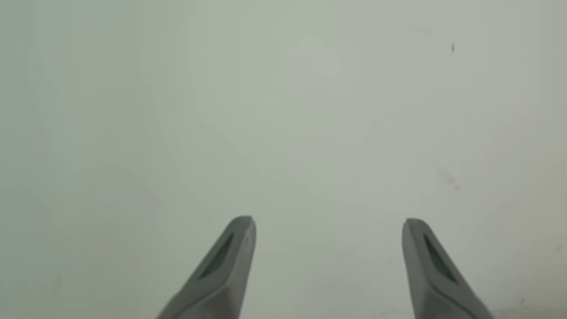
Between the spot at pixel (354, 192) and the spot at pixel (530, 30), the object deeper in the scene is the spot at pixel (354, 192).
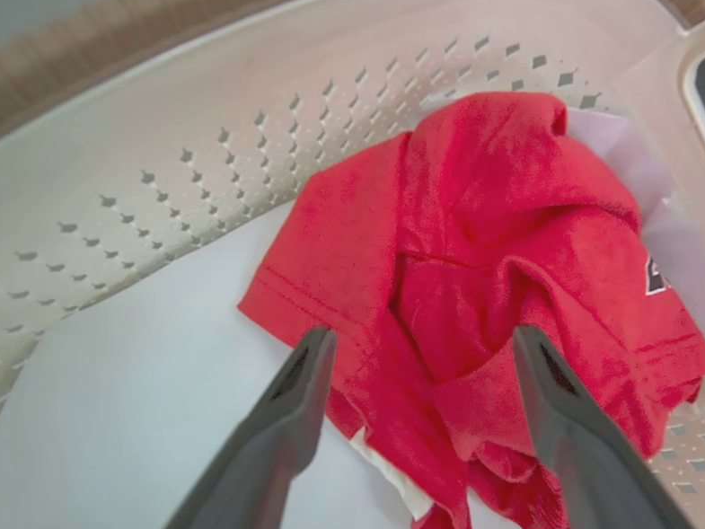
Between the spot at pixel (110, 0) and the spot at pixel (314, 200), the object deeper in the scene is the spot at pixel (314, 200).
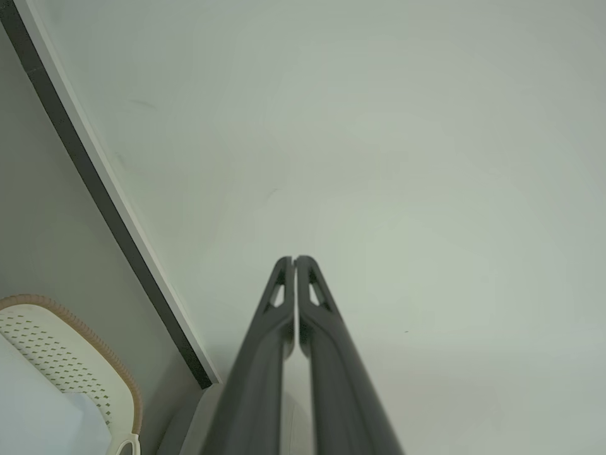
Between the spot at pixel (367, 267) and the spot at pixel (184, 54), the object deeper in the scene is the spot at pixel (367, 267).
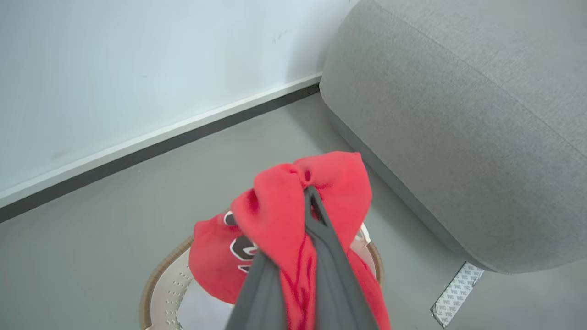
Between the spot at pixel (97, 203) and the spot at pixel (401, 37), the object deeper in the scene is the spot at pixel (97, 203).
